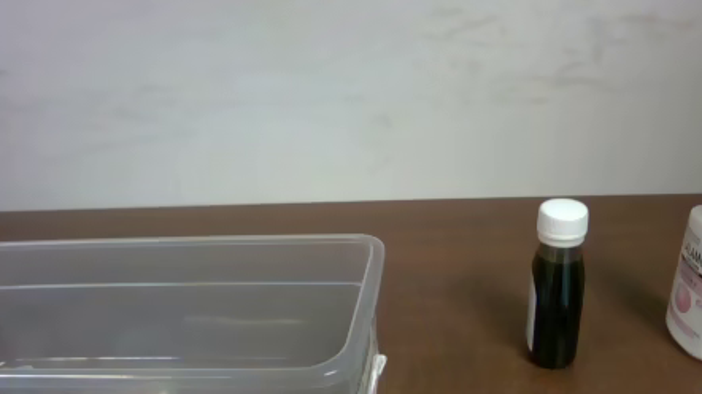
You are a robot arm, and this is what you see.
- I want to know how far the dark bottle at (563,223) is from the camera. Report lengths in centimeters.
- around 30.8 centimetres
- Let's figure out how wide the dark bottle at (563,223) is. Report lengths in centimeters.
- around 3.2 centimetres
